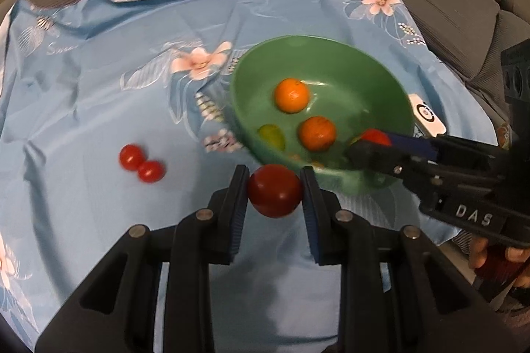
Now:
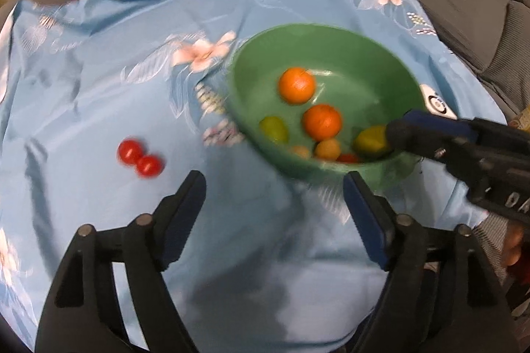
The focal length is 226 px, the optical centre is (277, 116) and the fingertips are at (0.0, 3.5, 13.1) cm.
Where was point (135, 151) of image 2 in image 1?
[137, 156]
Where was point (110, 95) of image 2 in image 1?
[109, 101]
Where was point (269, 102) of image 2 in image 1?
[266, 111]
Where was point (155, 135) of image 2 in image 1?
[156, 141]
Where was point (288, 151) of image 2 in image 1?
[285, 157]
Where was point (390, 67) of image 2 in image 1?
[380, 77]
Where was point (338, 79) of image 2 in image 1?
[331, 89]
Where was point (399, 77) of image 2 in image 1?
[388, 87]
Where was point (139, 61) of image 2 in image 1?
[138, 67]
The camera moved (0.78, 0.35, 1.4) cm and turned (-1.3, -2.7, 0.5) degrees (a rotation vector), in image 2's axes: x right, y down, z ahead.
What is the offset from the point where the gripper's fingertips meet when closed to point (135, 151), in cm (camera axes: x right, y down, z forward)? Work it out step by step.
Same point in image 1: (137, 156)
Lens distortion: significant, but it mostly cancels in the depth
With the camera's turn undone = (137, 156) rotated by (1.3, 2.7, -0.5) degrees = (152, 151)
Parallax in x = 152 - 135 = 17 px
Pixels from centre = 152 - 277 = -125 px
Depth = (focal length · move right - pixels from centre · move ahead) / parallax = (226 · 0.78 - (-125) · 1.4) / 17 = (176.28 - (-175)) / 17 = 351.28 / 17 = 20.7 cm
Right of the camera ≈ -15.3 cm
Down from the camera ≈ 3.8 cm
From the fingertips = (right, down, depth) - fingertips = (-15.3, 3.8, 20.7) - (0.0, 3.5, 13.1) = (-15.3, 0.3, 7.6) cm
Would closing now pinch that exact spot? no
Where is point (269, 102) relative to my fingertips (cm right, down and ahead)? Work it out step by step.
Same point in image 1: (266, 111)
Lens distortion: small
With the camera's turn undone = (266, 111) rotated by (1.3, 2.7, -0.5) degrees = (277, 106)
Parallax in x = 277 - 269 = 8 px, too small to triangulate
Depth ≈ 27.2 cm
Right of the camera = (x - centre x) · depth / focal length = (269 - 277) · 27.2 / 226 = -1.0 cm
Down from the camera = (y - centre y) · depth / focal length = (102 - 116) · 27.2 / 226 = -1.7 cm
From the fingertips = (right, down, depth) - fingertips = (-1.0, -1.7, 27.2) - (0.0, 3.5, 13.1) = (-1.0, -5.2, 14.1) cm
Would closing now pinch that exact spot? no
